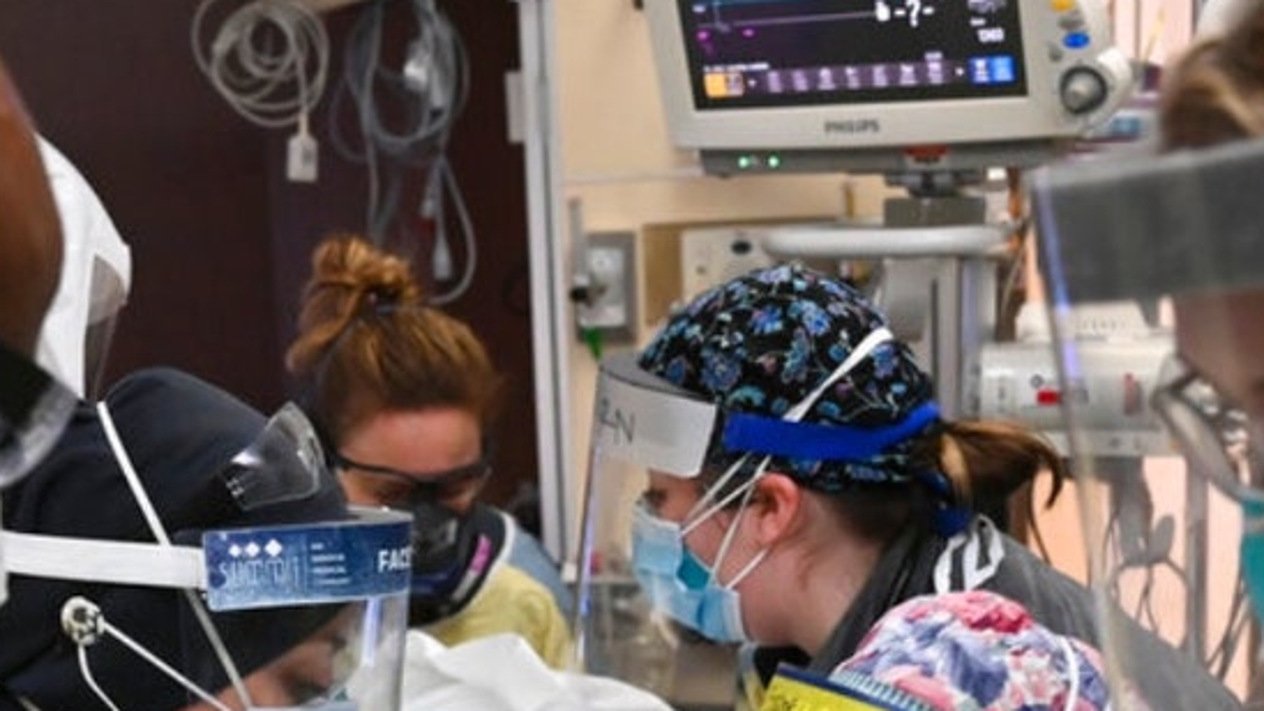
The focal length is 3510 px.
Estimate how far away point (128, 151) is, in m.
3.421
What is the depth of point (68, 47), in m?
3.337
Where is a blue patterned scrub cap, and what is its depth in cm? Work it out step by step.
Location: (790, 361)
Edges: (679, 310), (937, 448)
Size in the image = sqrt((937 - 679)^2 + (448 - 310)^2) = 293 px
True size: about 19.8 cm
Depth = focal length * true size / size in the image = 3510 * 19.8 / 293 = 237.2 cm
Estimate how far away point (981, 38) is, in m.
2.387
